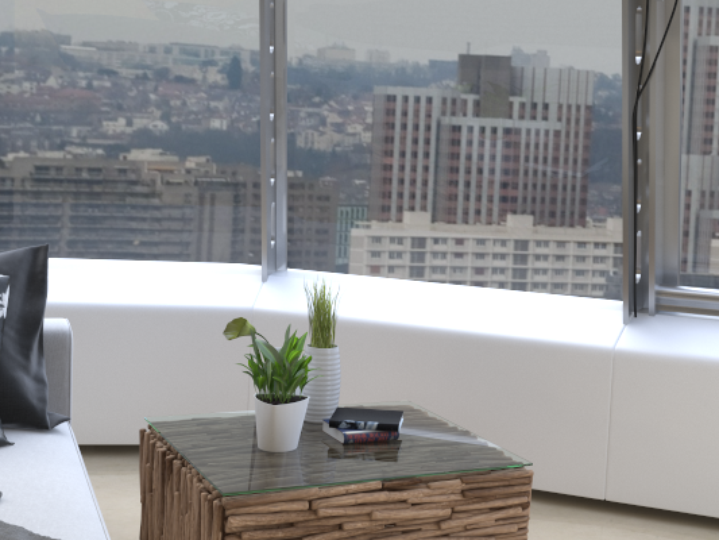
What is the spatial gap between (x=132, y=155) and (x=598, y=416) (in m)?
2.32

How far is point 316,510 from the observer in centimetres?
334

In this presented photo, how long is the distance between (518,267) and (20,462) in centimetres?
240

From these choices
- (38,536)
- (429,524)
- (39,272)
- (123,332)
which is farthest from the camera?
(123,332)

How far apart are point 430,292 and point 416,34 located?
1080 millimetres

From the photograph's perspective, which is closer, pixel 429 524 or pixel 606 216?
pixel 429 524

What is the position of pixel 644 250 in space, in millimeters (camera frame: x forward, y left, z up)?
(4768, -1151, 77)

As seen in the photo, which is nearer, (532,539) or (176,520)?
(176,520)

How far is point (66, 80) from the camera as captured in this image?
5.16m

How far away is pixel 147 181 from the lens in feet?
17.7

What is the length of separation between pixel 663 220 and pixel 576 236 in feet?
1.32

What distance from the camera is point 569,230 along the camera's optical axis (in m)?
4.92

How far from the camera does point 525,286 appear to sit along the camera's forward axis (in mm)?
5106

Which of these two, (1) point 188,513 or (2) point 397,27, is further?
(2) point 397,27

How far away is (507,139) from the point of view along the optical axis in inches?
193

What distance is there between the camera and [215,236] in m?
5.52

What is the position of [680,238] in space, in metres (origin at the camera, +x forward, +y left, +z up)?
(4.73, -1.29, 0.12)

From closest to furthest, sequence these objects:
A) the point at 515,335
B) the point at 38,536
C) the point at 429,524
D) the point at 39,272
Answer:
the point at 38,536, the point at 429,524, the point at 39,272, the point at 515,335

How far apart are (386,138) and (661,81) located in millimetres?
1260

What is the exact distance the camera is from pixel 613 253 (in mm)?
4877

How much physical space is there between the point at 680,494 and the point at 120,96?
2.83 m

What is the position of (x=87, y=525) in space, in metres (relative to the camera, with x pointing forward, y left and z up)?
(2.94, 0.64, -0.60)

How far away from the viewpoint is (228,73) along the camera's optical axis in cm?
522
